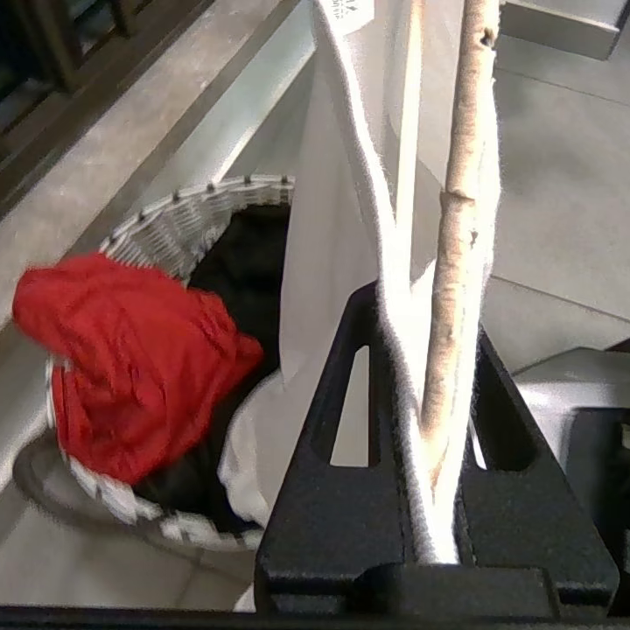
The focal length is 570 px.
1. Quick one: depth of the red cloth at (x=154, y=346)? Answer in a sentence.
The depth is 48.3 cm.
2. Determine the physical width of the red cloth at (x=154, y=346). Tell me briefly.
The red cloth at (x=154, y=346): about 20.3 cm.
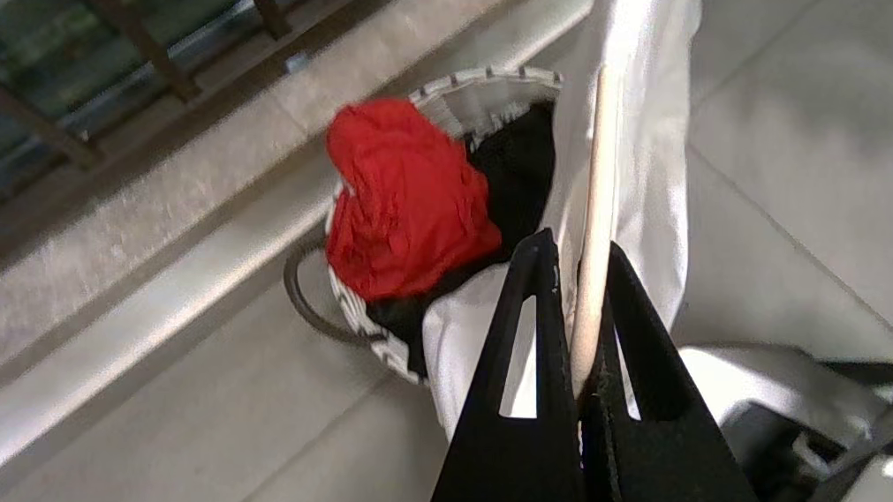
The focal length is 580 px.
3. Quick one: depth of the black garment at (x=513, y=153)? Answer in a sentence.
The depth is 65.2 cm.
